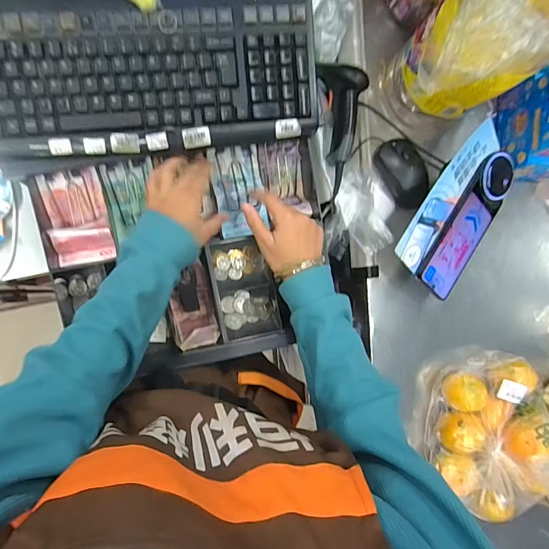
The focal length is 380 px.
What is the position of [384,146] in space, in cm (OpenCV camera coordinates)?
(17.1, -20.1, 64.3)

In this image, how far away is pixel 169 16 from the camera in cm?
43.8

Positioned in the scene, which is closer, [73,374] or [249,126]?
[73,374]

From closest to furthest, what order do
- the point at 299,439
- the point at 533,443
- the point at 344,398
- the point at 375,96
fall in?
1. the point at 299,439
2. the point at 344,398
3. the point at 533,443
4. the point at 375,96

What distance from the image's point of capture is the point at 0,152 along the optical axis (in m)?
0.422

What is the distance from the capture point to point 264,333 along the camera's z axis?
53.5cm

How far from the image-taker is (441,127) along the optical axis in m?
0.685

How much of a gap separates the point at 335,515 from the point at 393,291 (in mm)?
446

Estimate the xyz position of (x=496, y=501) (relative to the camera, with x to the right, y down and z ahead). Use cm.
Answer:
(34.4, 35.8, 60.4)

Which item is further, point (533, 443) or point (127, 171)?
point (533, 443)

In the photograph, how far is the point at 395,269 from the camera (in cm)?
64.9

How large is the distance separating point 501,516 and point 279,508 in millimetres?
555

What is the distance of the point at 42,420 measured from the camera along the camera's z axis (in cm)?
29.1

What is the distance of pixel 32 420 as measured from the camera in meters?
0.285

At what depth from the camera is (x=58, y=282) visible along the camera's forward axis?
0.510 metres

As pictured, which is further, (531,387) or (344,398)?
(531,387)

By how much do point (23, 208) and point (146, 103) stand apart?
0.249 meters

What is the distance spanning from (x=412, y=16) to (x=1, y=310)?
1.381 meters

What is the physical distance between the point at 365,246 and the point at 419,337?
189 millimetres

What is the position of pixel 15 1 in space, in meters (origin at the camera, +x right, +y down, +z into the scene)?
(-0.273, -0.284, 0.399)

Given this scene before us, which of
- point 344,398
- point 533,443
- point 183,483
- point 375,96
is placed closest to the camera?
point 183,483

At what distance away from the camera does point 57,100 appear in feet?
1.382

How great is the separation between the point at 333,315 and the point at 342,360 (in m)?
0.053
